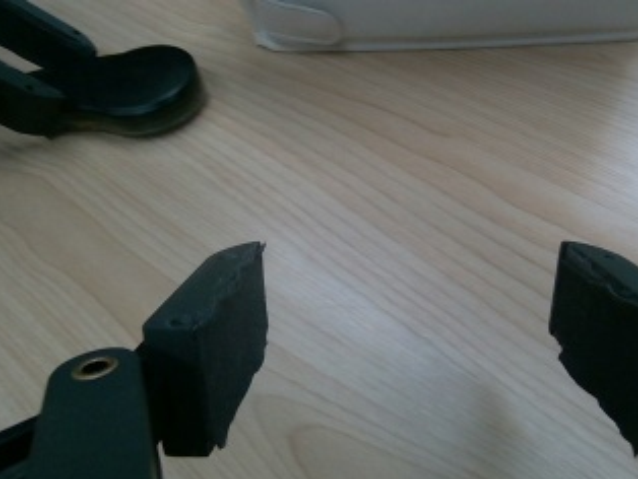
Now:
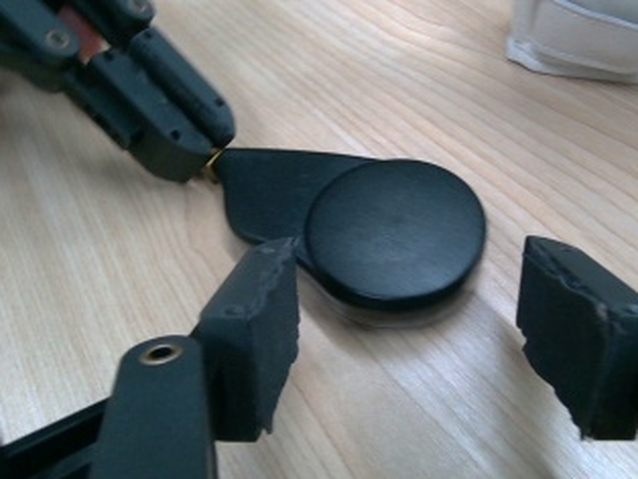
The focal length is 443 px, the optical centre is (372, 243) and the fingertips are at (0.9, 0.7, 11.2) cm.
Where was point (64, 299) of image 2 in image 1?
out of view
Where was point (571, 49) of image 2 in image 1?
[289, 31]
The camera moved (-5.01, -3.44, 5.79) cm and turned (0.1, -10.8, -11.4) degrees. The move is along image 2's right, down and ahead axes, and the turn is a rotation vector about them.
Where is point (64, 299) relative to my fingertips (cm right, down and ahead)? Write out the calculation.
In image 1: out of view, so can't triangulate
Depth by eye ≈ 12.8 cm
Right of the camera = (x − centre x) × depth ÷ focal length = (64 − 372) × 12.8 ÷ 443 = -8.9 cm
Down from the camera = (y − centre y) × depth ÷ focal length = (299 − 243) × 12.8 ÷ 443 = 1.6 cm
From the fingertips = (right, down, depth) − fingertips = (-8.9, 1.6, 12.8) − (0.9, 0.7, 11.2) = (-9.8, 0.9, 1.6) cm
If I closed now, would that point be between the fingertips? no
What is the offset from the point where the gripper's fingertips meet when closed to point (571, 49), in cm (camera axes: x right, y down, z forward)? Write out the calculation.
In image 1: (289, 31)
Lens distortion: small
Corrected for the turn = (289, 31) rotated by (-0.1, 10.8, 11.4) degrees = (416, 30)
Shift in x = 416 − 571 = -155 px
Pixels from centre = 416 − 372 = 44 px
Depth = (focal length × move right − pixels from centre × move ahead) ÷ shift = (443 × (-5.01) − 44 × 5.79) ÷ (-155) = (-2219.43 − 254.76) ÷ (-155) = -2474.19 ÷ (-155) = 16.0 cm
Right of the camera = (x − centre x) × depth ÷ focal length = (571 − 372) × 16.0 ÷ 443 = 7.2 cm
Down from the camera = (y − centre y) × depth ÷ focal length = (49 − 243) × 16.0 ÷ 443 = -7.0 cm
From the fingertips = (right, down, depth) − fingertips = (7.2, -7.0, 16.0) − (0.9, 0.7, 11.2) = (6.3, -7.7, 4.8) cm
If I closed now, would that point be between the fingertips? no
